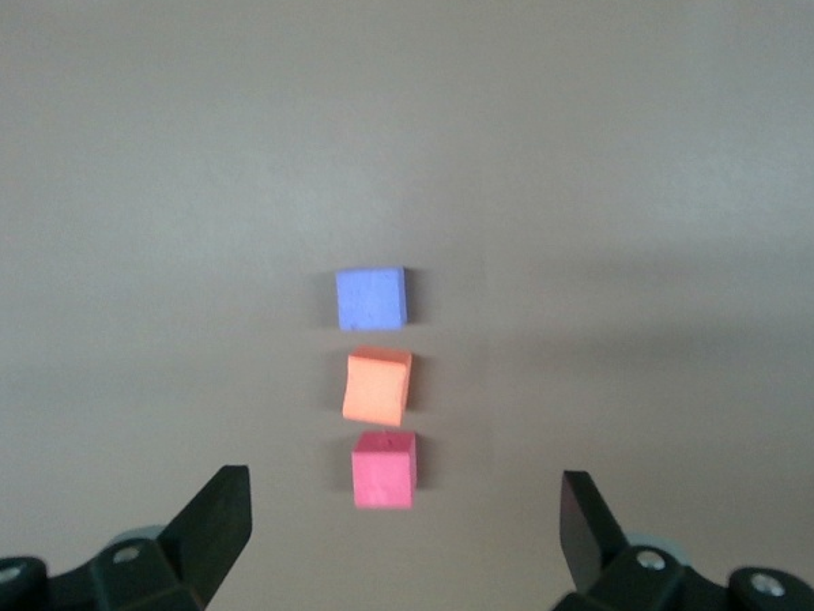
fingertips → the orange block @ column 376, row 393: 14.9 inches
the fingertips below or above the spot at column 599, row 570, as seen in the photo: above
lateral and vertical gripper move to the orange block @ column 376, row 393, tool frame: left 2.2 inches, down 2.6 inches
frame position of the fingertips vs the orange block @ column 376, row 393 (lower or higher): lower
